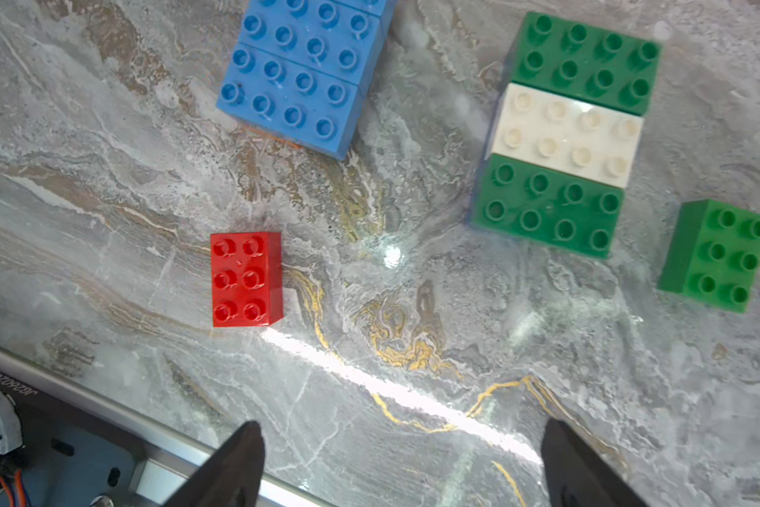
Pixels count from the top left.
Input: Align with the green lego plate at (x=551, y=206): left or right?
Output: Right.
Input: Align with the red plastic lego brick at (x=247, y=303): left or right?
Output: Left.
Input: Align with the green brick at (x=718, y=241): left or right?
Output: Right.
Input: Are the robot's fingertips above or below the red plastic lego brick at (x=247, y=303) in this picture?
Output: Below.
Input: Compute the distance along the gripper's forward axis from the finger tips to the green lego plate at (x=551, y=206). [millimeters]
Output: 91 millimeters.
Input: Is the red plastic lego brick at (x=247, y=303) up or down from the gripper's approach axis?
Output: Down.
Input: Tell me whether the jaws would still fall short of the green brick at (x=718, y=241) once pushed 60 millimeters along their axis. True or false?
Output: True.
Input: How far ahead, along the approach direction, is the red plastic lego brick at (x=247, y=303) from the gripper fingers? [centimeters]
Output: 9.0 centimeters.
